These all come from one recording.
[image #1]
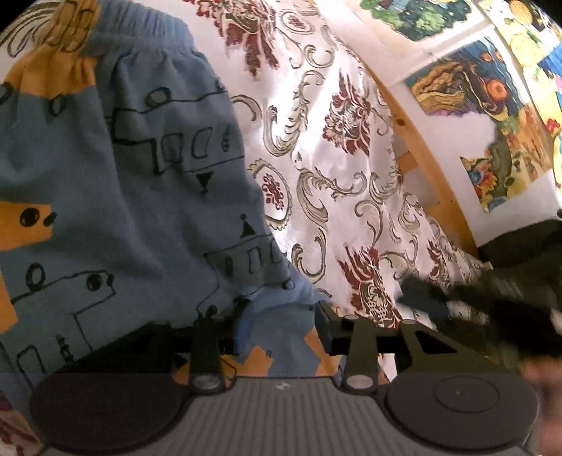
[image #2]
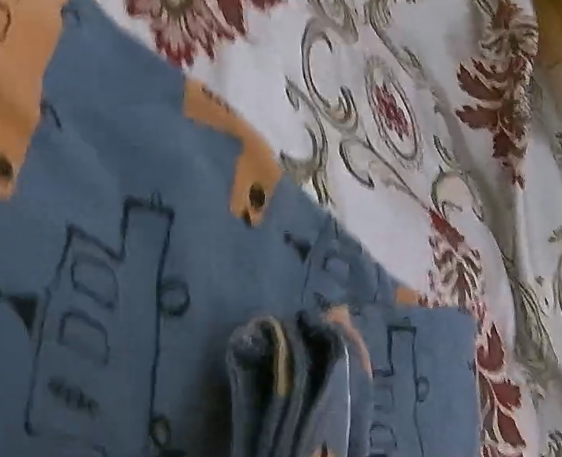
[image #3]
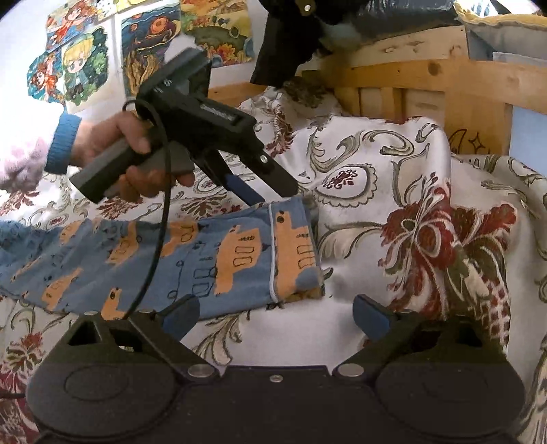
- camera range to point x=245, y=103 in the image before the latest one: 0.26 m
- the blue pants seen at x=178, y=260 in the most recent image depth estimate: 0.25 m
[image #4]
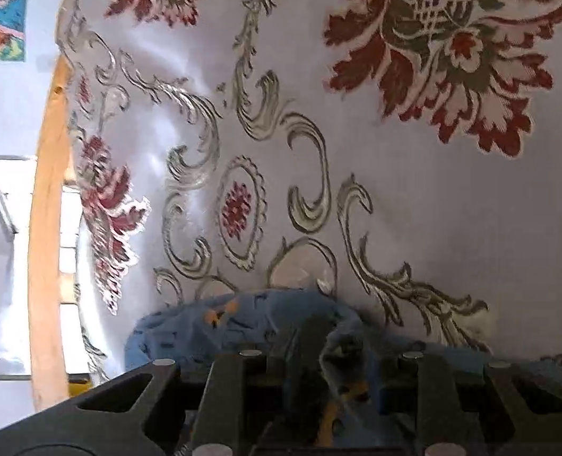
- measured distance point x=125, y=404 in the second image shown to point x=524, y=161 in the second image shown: 0.42 m
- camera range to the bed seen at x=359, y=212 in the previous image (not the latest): 0.21 m
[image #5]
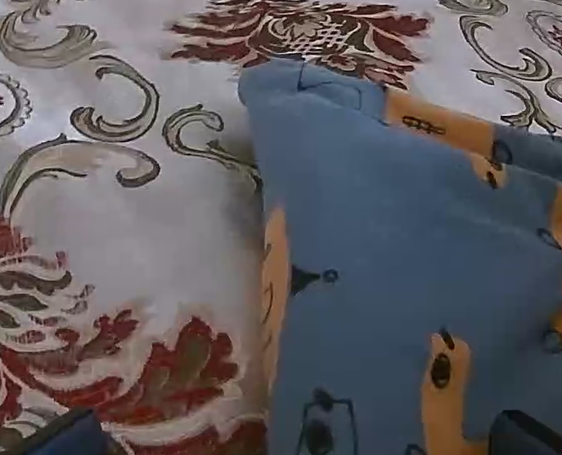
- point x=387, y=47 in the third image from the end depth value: 0.40 m
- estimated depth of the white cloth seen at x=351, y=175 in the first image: 0.39 m
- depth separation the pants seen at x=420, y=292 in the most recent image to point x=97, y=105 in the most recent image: 0.13 m
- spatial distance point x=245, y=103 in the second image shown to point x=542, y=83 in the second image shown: 0.49 m
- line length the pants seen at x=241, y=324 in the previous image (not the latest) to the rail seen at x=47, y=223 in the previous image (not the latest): 0.44 m
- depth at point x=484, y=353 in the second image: 0.37 m
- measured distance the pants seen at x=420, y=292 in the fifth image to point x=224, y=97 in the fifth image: 0.18 m
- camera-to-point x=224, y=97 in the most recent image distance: 0.30 m
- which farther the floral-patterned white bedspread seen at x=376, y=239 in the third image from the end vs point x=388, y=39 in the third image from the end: point x=388, y=39 in the third image from the end
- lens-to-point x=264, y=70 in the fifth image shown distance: 0.23 m
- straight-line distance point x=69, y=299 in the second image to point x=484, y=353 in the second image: 0.30 m
